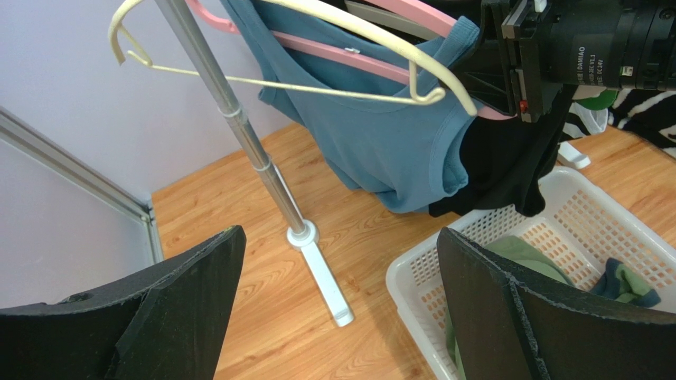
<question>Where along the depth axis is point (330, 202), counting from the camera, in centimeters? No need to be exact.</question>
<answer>70 cm.</answer>
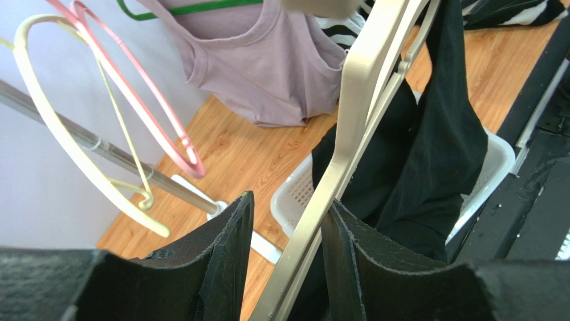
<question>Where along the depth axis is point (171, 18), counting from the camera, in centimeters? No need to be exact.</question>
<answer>46 cm.</answer>
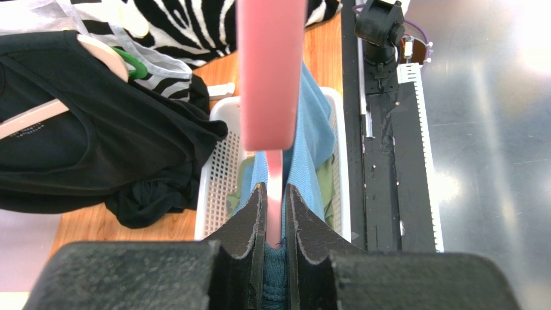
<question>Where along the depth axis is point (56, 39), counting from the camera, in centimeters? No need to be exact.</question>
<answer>24 cm.</answer>
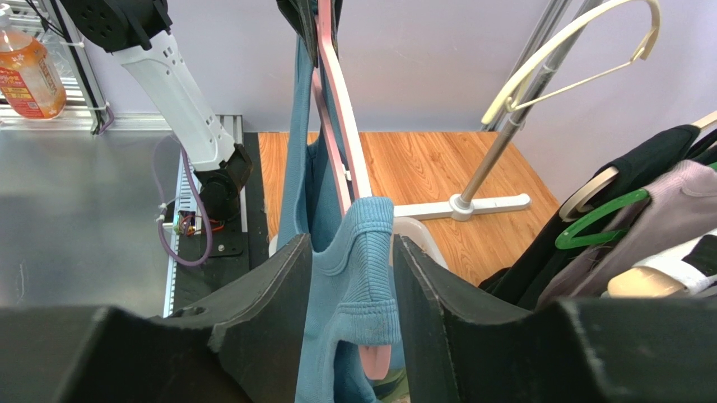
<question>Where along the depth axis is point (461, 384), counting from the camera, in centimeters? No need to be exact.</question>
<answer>6 cm.</answer>
